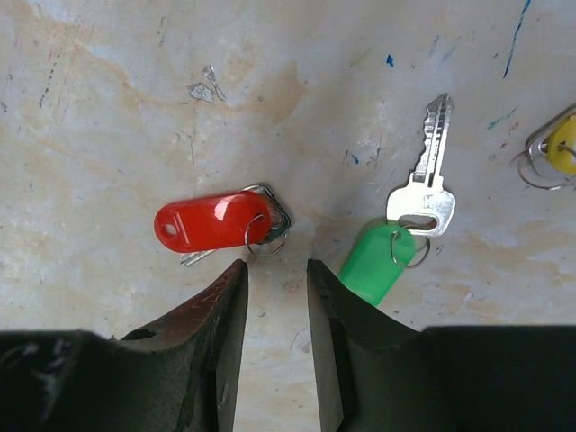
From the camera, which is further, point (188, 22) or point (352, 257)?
point (352, 257)

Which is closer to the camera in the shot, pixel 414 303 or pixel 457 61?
pixel 457 61

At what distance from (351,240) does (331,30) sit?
0.078 metres

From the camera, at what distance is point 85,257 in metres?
0.156

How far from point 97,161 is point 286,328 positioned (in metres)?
0.110

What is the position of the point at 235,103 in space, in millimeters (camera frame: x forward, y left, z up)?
(122, 18, 40)

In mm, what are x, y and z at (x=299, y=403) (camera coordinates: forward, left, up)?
(194, -6, -103)

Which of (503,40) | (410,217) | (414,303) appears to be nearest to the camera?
(503,40)

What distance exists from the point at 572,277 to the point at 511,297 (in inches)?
0.99

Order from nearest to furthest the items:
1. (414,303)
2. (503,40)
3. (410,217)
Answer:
(503,40), (410,217), (414,303)

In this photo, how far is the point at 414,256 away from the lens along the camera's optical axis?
0.146 metres

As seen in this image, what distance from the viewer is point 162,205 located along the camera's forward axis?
0.466 ft

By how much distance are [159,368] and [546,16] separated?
0.139m

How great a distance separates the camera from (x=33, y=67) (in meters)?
0.120

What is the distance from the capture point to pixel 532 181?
0.425 feet

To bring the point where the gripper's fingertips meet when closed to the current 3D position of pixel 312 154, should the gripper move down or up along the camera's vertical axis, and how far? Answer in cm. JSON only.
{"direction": "up", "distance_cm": 4.4}

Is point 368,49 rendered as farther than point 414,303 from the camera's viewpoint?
No

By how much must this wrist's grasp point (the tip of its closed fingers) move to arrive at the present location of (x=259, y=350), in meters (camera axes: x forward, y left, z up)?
(0.028, 0.010, -0.046)

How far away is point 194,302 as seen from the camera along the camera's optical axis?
95 millimetres

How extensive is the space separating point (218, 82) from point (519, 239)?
131 mm

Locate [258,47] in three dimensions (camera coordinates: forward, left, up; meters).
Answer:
(0.114, 0.009, 0.056)

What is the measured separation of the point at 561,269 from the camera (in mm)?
147

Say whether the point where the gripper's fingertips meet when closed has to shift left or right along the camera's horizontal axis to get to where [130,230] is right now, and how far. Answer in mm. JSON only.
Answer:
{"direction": "left", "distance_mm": 63}

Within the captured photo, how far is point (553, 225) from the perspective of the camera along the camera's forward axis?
137 mm

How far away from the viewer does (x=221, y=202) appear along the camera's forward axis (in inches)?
5.36

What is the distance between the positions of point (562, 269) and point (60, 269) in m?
0.220

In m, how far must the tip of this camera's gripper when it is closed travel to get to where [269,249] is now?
0.008
